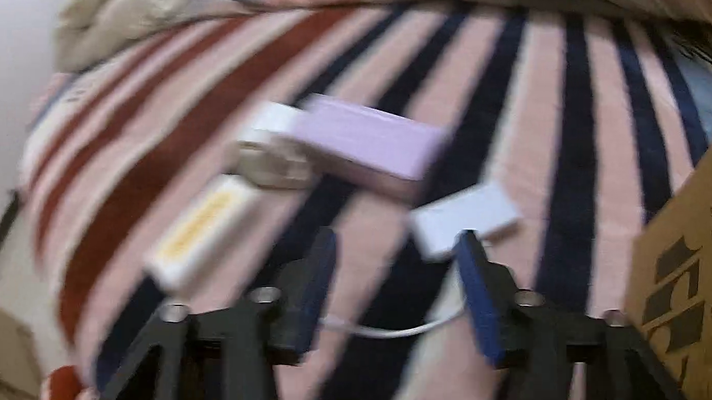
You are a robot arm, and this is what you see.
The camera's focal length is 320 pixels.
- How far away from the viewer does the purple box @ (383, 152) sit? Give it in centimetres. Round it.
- 17 cm
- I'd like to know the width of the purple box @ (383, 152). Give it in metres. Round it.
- 0.04 m
